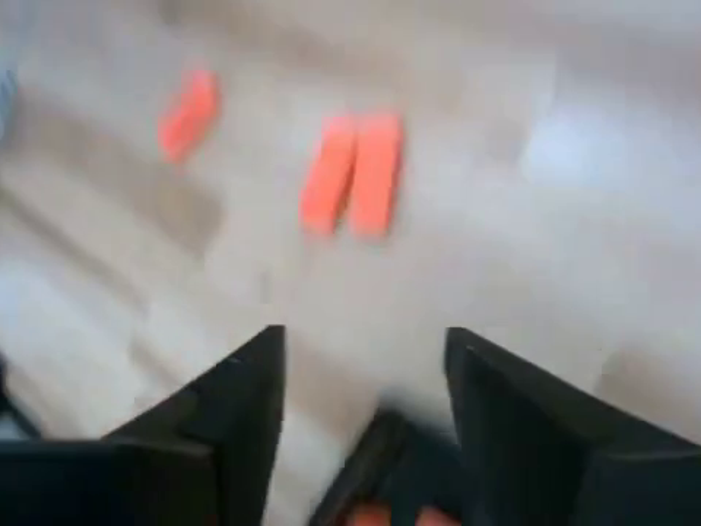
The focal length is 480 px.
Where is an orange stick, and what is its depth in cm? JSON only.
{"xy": [329, 176], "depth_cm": 26.3}
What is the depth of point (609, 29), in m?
0.217
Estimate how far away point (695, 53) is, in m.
0.203
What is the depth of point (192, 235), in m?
0.315
